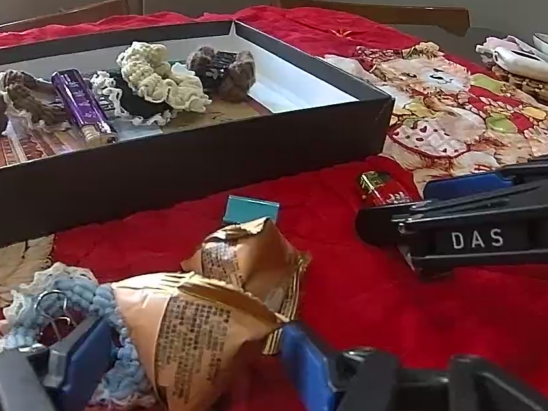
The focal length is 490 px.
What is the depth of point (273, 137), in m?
0.261
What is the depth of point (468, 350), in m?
0.174
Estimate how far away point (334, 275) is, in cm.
21.3
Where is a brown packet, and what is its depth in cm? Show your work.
Location: (193, 325)
Edges: (116, 300), (231, 380)
Span in the image = √((231 − 116)² + (380 − 300)²) = 140 px
Real span ≈ 4.4 cm
Depth = focal length × real span ÷ span in the image = 490 × 4.4 ÷ 140 = 15.4 cm
